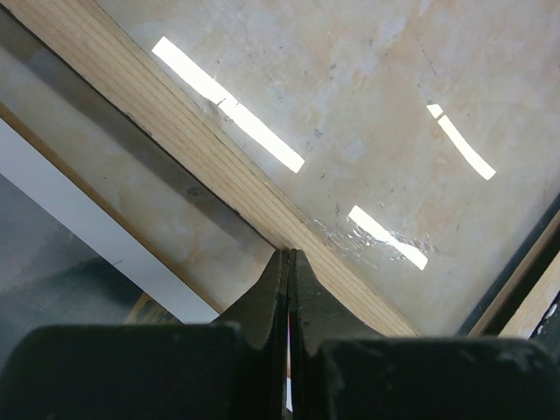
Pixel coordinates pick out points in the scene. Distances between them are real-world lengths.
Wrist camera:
distance from the spot at pixel (542, 206) to the spot at pixel (436, 178) = 11.2 cm.
sensor-to-spot at pixel (30, 246) distance = 12.2 cm.
more distant: the spot at pixel (33, 185) or the spot at pixel (436, 178) = The spot at pixel (436, 178).
the spot at pixel (195, 120) depth from viewpoint = 12.6 cm.
depth to the spot at pixel (150, 304) = 14.4 cm.
